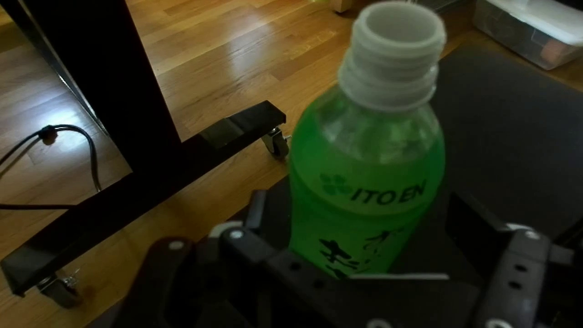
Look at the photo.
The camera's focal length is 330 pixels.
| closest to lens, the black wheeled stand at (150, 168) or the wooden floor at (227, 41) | the black wheeled stand |
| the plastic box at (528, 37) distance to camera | 118.5 cm |
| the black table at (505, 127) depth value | 35.8 cm |
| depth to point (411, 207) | 12.9 cm |
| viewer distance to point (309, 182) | 13.4 cm |
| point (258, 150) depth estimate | 90.7 cm |
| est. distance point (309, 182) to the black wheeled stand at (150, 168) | 58.2 cm |
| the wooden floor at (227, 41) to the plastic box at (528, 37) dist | 108.0 cm |
